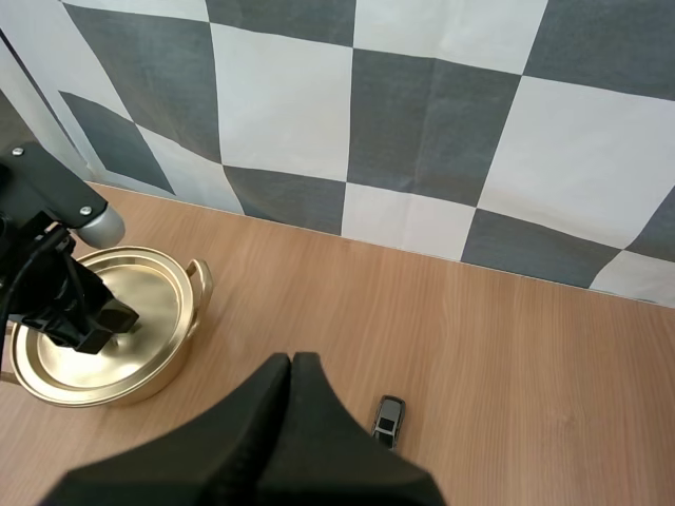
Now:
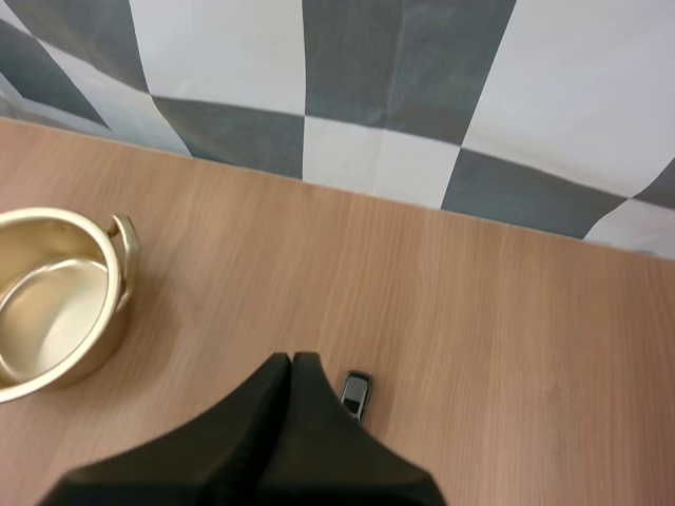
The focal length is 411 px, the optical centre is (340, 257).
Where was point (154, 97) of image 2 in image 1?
[225, 167]
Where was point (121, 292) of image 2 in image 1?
[192, 322]
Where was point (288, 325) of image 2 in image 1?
[329, 356]
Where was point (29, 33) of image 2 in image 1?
[130, 119]
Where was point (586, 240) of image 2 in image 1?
[592, 290]
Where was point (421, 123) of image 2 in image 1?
[443, 188]
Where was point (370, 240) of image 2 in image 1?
[400, 286]
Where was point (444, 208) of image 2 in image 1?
[463, 260]
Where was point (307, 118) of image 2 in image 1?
[348, 184]
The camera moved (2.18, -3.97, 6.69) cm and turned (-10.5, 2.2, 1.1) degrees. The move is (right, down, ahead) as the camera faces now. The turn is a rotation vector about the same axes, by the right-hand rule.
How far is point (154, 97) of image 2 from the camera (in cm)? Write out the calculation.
Match in image 1: (225, 167)
Lens distortion: small
Corrected for the turn = (225, 167) rotated by (10.5, -2.2, -1.1) degrees = (198, 85)
Disparity in x = 198 - 154 = 44 px
Pixels from centre = 198 - 340 = -142 px
Depth = (focal length · move right - pixels from centre · move ahead) / disparity = (411 · 2.18 - (-142) · 6.69) / 44 = (895.98 - (-949.98)) / 44 = 1845.96 / 44 = 42.0 cm
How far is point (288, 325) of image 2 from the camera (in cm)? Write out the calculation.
Match in image 1: (329, 356)
Lens distortion: small
Corrected for the turn = (329, 356) rotated by (10.5, -2.2, -1.1) degrees = (315, 279)
Disparity in y = 279 - 325 = -46 px
Pixels from centre = 279 - 257 = 22 px
Depth = (focal length · move down - pixels from centre · move ahead) / disparity = (411 · (-3.97) - 22 · 6.69) / (-46) = (-1631.67 - 147.18) / (-46) = -1778.85 / (-46) = 38.7 cm
